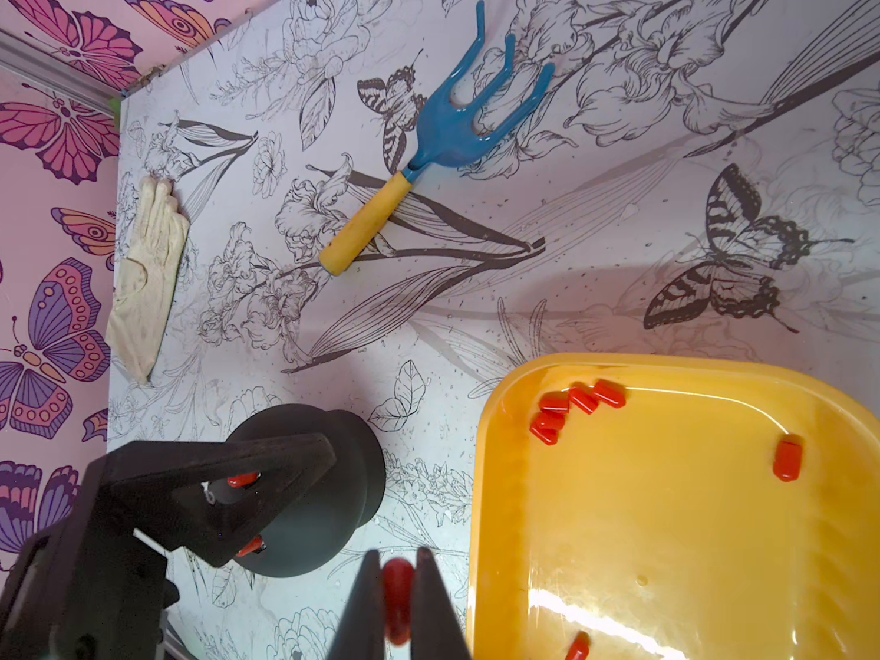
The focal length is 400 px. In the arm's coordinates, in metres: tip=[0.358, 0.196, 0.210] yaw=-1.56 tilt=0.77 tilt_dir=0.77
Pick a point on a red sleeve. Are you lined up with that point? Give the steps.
Red sleeve: pixel (397, 604)
Where the gripper would land if lowered vertically: (567, 450)
Error right in the picture: about 0.008 m (as if seen from straight overhead; perspective puts the point's pixel left of the landing spot)
Error up in the picture: about 0.000 m
Picture right, in the arm's axes = (cos(yaw), sin(yaw)) = (cos(-1.56), sin(-1.56)) = (0.011, -1.000)
Picture up, in the arm's axes = (-sin(yaw), cos(yaw)) = (1.000, 0.011)
Move = error right * picture right + error up * picture up = 0.008 * (0.011, -1.000) + 0.000 * (1.000, 0.011) = (0.000, -0.008) m
New position = tip + move = (0.358, 0.196) + (0.000, -0.008) = (0.358, 0.188) m
Length of the move = sqrt(0.000^2 + (-0.008)^2) = 0.008 m
Lined up (within 0.02 m)? 0.008 < 0.02, so yes
